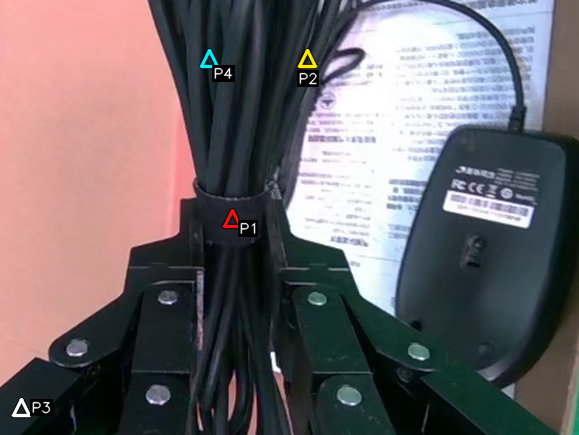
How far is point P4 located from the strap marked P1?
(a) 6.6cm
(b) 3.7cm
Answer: (b) 3.7cm
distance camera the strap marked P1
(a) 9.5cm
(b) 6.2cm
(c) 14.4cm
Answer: (c) 14.4cm
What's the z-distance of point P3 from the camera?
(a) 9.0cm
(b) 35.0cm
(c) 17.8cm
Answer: (a) 9.0cm
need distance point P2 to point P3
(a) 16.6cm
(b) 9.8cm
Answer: (b) 9.8cm
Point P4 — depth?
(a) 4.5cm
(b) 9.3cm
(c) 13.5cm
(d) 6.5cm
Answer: (c) 13.5cm
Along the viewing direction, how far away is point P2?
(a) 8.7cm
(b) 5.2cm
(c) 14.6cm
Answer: (c) 14.6cm
